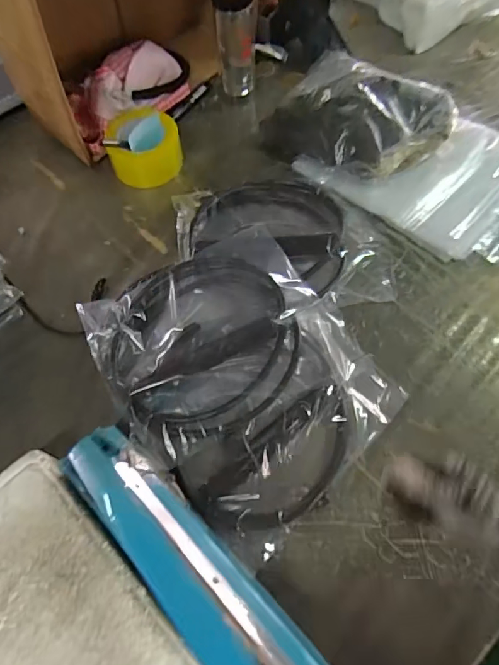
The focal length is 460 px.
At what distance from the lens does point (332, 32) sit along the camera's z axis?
0.845 meters

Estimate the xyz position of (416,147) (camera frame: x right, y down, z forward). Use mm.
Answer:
(257, -284, 703)

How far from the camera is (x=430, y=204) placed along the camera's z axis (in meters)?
0.714

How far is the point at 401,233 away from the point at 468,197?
0.134 m

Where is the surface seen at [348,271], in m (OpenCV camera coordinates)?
(0.139, -0.085, 0.643)

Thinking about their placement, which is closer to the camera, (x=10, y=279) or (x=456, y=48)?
(x=10, y=279)

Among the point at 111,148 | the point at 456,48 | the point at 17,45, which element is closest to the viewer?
the point at 17,45

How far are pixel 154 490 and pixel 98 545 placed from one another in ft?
0.242

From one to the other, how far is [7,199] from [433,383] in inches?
27.96

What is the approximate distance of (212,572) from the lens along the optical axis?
43.6 centimetres

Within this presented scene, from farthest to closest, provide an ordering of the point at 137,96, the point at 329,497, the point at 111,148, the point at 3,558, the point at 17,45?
the point at 137,96
the point at 111,148
the point at 17,45
the point at 329,497
the point at 3,558

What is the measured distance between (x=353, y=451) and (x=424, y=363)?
0.150 m

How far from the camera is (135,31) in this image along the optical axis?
84.2cm

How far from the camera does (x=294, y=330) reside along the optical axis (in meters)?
0.581

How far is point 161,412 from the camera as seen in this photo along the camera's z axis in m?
0.549

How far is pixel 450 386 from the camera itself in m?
0.580

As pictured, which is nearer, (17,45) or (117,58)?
(17,45)

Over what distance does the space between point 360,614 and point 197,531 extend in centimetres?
18.9

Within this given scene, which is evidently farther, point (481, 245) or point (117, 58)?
point (117, 58)

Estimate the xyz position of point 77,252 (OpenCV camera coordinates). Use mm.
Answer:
(-264, -122, 700)

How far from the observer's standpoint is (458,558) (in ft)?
1.643

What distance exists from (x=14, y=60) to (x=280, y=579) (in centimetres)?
78.2

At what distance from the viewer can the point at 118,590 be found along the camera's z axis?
0.444 metres
